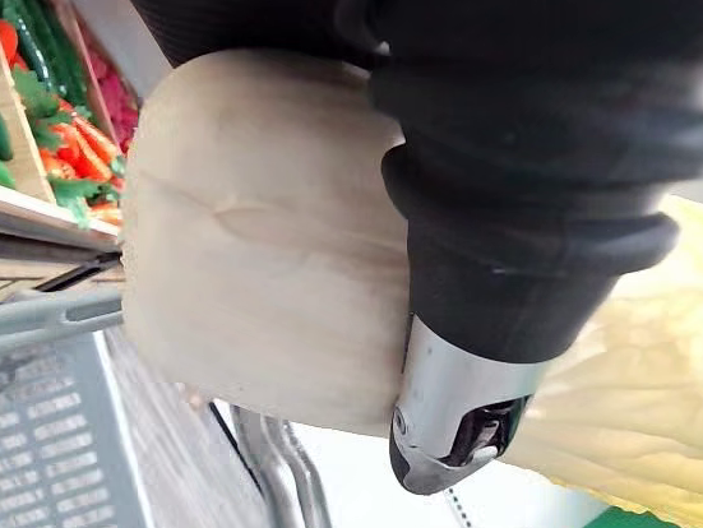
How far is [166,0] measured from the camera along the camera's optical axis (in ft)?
0.336

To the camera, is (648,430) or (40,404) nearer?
(648,430)

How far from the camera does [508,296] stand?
0.078 metres

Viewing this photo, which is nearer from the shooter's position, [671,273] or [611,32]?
[611,32]

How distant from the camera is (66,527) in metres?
0.236

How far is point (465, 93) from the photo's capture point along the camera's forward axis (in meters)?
0.063

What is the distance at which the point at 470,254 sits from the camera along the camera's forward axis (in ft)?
0.250

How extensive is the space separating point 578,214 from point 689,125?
0.062 feet

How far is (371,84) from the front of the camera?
78mm

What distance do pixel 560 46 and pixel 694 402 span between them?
3.83 inches

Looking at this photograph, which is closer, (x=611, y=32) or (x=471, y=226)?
(x=611, y=32)

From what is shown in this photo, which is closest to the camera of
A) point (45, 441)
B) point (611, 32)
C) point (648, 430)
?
point (611, 32)

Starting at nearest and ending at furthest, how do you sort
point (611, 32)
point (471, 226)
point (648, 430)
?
1. point (611, 32)
2. point (471, 226)
3. point (648, 430)

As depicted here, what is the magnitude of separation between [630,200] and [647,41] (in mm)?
26

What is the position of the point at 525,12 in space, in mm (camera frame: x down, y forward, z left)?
(-34, 55, -23)

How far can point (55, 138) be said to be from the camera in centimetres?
60.4

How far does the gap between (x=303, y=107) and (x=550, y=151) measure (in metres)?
0.057

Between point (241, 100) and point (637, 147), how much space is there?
0.265ft

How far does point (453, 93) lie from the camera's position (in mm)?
64

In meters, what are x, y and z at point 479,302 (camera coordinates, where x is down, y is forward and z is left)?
(0.008, 0.080, -0.027)

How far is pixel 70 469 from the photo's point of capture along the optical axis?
0.779 ft

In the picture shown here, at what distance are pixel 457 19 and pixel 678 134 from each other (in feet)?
0.119

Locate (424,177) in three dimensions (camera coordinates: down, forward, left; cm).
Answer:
(-1.7, 7.8, -1.4)
